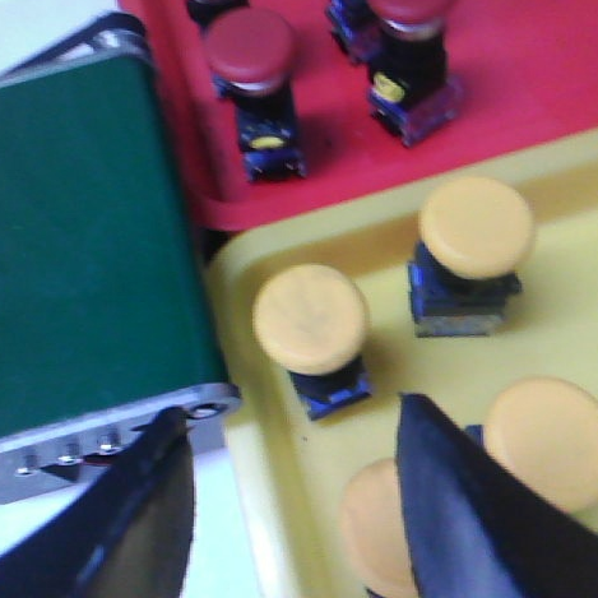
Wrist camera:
gripper translation to the yellow button @ (476, 222) (mm)	right by 64; up by 13; forward by 110
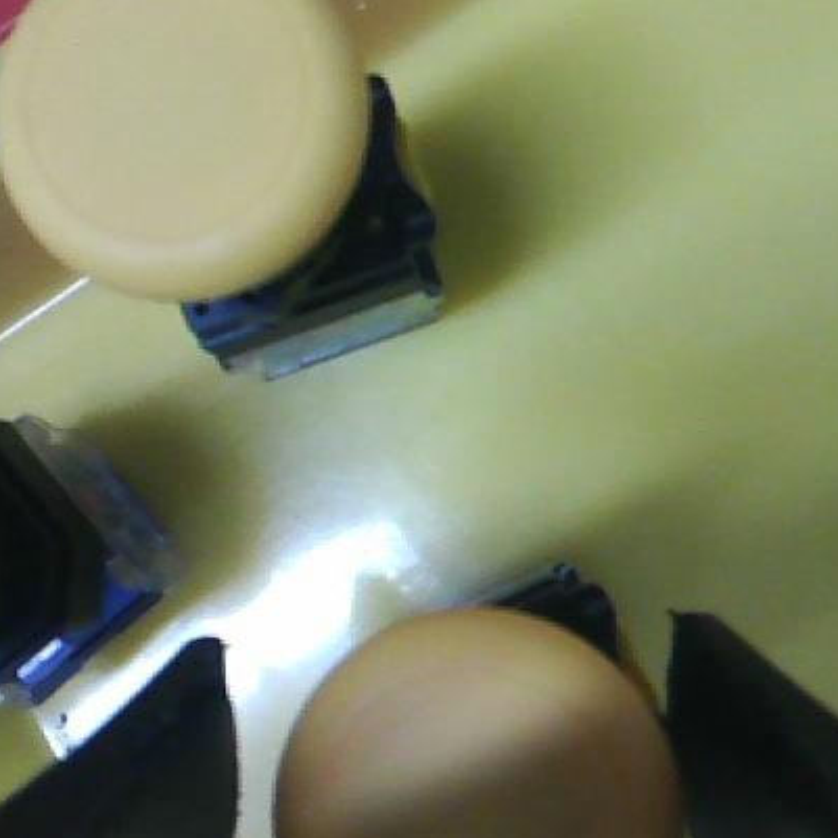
gripper translation to the yellow button @ (184, 95) (mm)	left by 28; up by 66; forward by 14
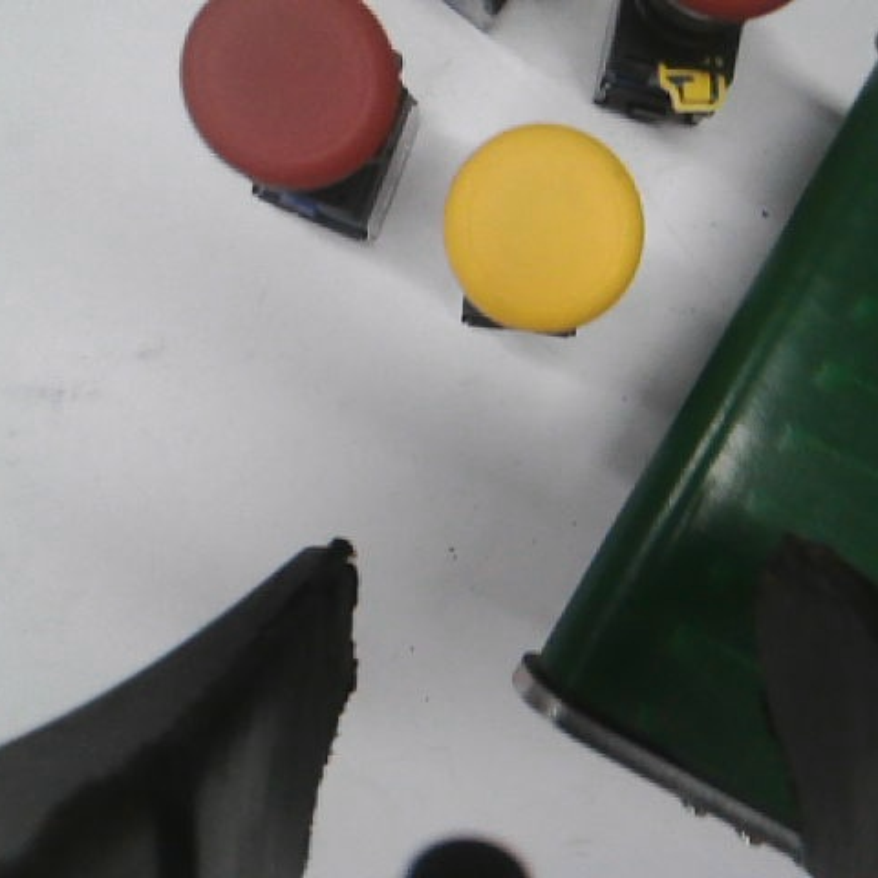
gripper translation to the red button @ (291, 81) (mm)	left by 47; up by 69; forward by 76
